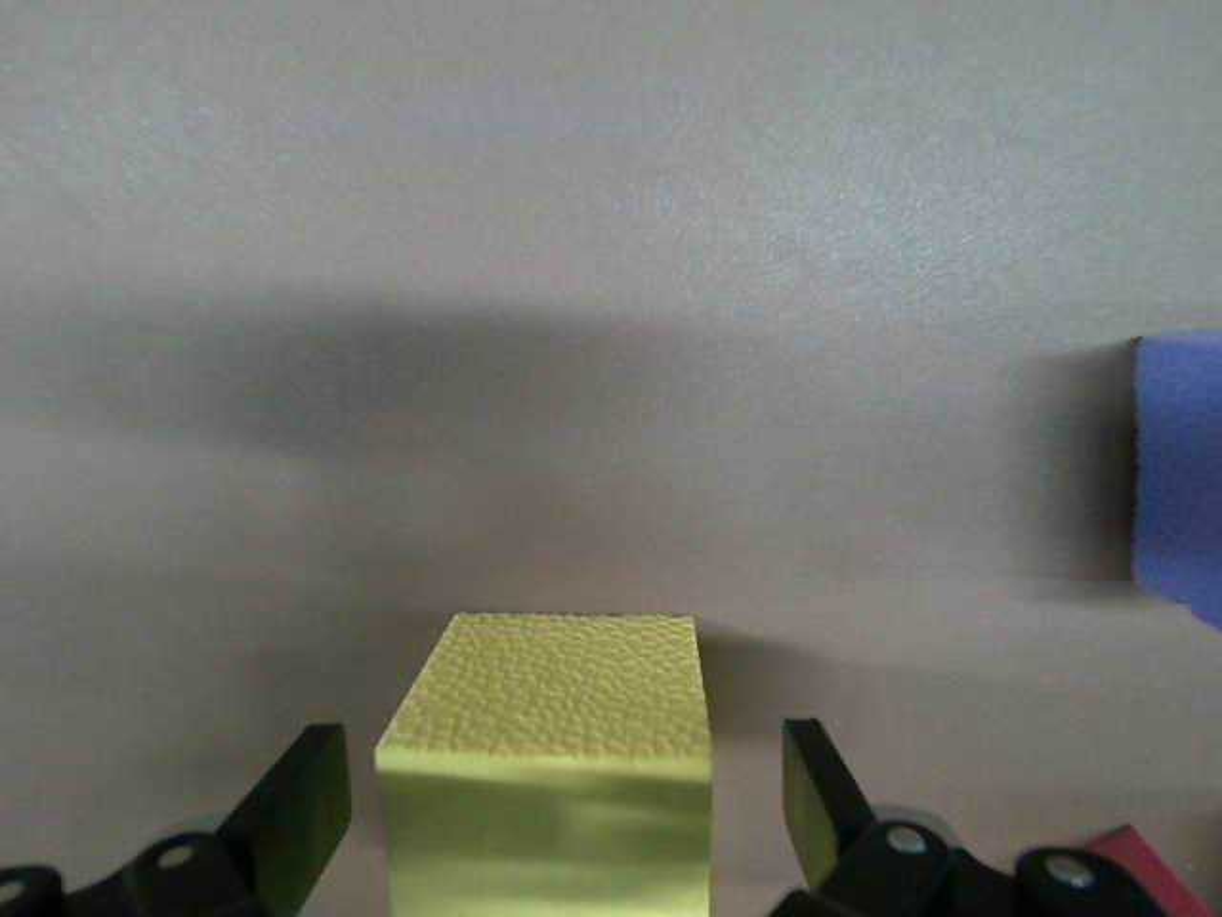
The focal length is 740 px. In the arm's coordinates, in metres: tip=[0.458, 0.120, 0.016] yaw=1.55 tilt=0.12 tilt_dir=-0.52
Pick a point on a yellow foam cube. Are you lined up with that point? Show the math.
Yellow foam cube: pixel (545, 759)
Where the gripper would land: (566, 730)
Offset right in the image ≈ 0.001 m
Offset up in the image ≈ 0.018 m (as if seen from straight overhead; perspective puts the point's pixel below the landing spot)
Image right, in the arm's axes = (cos(yaw), sin(yaw)) = (cos(1.55), sin(1.55)) = (0.021, 1.000)
Image up, in the arm's axes = (-sin(yaw), cos(yaw)) = (-1.000, 0.021)
Move = offset right * image right + offset up * image up = 0.001 * (0.021, 1.000) + 0.018 * (-1.000, 0.021) = (-0.018, 0.001) m
New position = tip + move = (0.458, 0.120) + (-0.018, 0.001) = (0.440, 0.121) m
Distance to move = sqrt((-0.018)^2 + 0.001^2) = 0.018 m
Lined up (within 0.02 m)? 0.018 < 0.02, so yes
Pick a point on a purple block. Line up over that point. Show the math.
Purple block: pixel (1177, 533)
Where the gripper would land: (566, 730)
Offset right in the image ≈ 0.131 m
Offset up in the image ≈ 0.044 m
Image right, in the arm's axes = (cos(yaw), sin(yaw)) = (cos(1.55), sin(1.55)) = (0.021, 1.000)
Image up, in the arm's axes = (-sin(yaw), cos(yaw)) = (-1.000, 0.021)
Move = offset right * image right + offset up * image up = 0.131 * (0.021, 1.000) + 0.044 * (-1.000, 0.021) = (-0.041, 0.132) m
New position = tip + move = (0.458, 0.120) + (-0.041, 0.132) = (0.417, 0.252) m
Distance to move = sqrt((-0.041)^2 + 0.132^2) = 0.138 m
Lined up already (within 0.02 m)? 0.138 >= 0.02, so no
